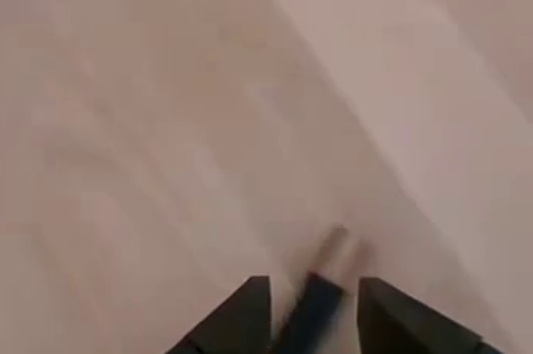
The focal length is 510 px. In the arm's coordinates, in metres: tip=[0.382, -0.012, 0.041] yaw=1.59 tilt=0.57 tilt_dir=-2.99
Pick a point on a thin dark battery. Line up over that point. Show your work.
Thin dark battery: at (311, 319)
Where the gripper would land: (318, 296)
Gap right in the picture ≈ -0.002 m
Gap up in the picture ≈ -0.006 m
Picture right, in the arm's axes = (cos(yaw), sin(yaw)) = (cos(1.59), sin(1.59)) = (-0.019, 1.000)
Picture up, in the arm's axes = (-sin(yaw), cos(yaw)) = (-1.000, -0.019)
Move = gap right × picture right + gap up × picture up = -0.002 × (-0.019, 1.000) + (-0.006) × (-1.000, -0.019) = (0.006, -0.002) m
New position = tip + move = (0.382, -0.012) + (0.006, -0.002) = (0.388, -0.014) m
Distance to move = √(0.006² + (-0.002)²) = 0.006 m
Lined up to begin with (within 0.02 m)? 0.006 < 0.02, so yes
